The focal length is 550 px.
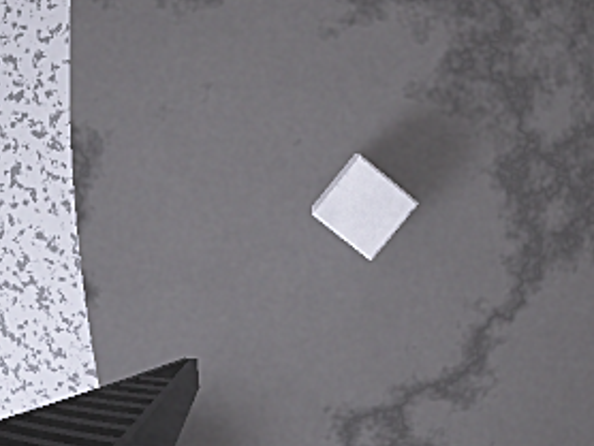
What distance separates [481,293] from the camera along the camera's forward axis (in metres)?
0.266

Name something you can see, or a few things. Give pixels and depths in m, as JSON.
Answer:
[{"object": "block", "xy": [364, 205], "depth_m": 0.229}]

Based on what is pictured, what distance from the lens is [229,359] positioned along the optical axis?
0.274m

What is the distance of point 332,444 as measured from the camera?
0.280 metres

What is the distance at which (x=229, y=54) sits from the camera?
252 mm

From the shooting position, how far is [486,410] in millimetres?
275

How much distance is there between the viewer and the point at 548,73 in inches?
9.78

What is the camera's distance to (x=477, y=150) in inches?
10.05

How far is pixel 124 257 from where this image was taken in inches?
10.55

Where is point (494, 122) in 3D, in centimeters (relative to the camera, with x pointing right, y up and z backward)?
(9.6, 4.9, -25.3)

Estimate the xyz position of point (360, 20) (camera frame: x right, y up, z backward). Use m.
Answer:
(0.029, 0.096, -0.248)
